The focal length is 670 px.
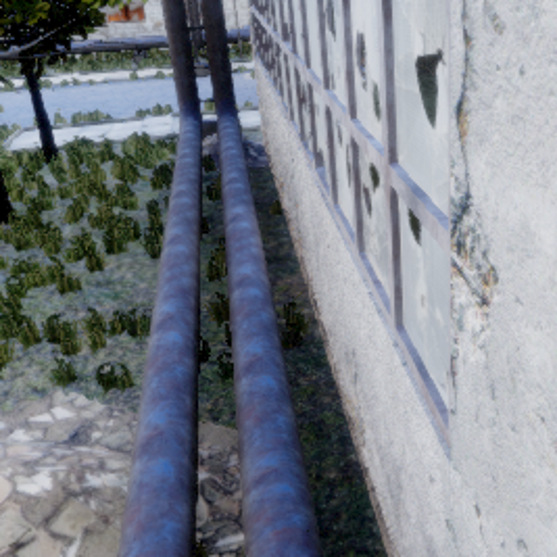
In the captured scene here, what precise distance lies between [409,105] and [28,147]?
1586 centimetres

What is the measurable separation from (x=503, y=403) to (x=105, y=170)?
17720 millimetres

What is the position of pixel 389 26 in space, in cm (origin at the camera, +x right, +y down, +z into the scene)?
(65, -148, 376)

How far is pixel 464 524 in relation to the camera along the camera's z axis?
344cm

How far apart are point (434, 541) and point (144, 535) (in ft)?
7.52

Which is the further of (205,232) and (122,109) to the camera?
(122,109)

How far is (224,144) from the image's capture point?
15.5m

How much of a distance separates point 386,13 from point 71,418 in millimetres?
6947

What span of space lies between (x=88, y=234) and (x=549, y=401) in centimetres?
1268

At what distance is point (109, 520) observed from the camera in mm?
6685

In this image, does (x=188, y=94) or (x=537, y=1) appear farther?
(x=188, y=94)

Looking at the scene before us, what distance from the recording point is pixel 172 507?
563 centimetres

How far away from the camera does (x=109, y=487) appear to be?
23.0 ft

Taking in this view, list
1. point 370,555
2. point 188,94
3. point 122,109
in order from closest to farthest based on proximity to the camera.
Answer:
point 370,555
point 188,94
point 122,109

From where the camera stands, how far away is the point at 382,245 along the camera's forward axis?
1011 cm

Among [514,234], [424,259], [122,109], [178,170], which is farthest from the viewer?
[122,109]

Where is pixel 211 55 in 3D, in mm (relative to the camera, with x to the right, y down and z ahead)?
(-1672, -5988, 18012)

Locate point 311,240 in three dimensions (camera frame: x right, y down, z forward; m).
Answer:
(0.52, -0.55, 9.43)

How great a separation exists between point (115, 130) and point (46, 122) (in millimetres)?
3806

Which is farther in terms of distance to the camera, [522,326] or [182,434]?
[182,434]

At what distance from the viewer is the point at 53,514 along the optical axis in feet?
21.3

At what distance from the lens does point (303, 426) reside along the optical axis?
824cm

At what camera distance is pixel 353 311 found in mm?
6343
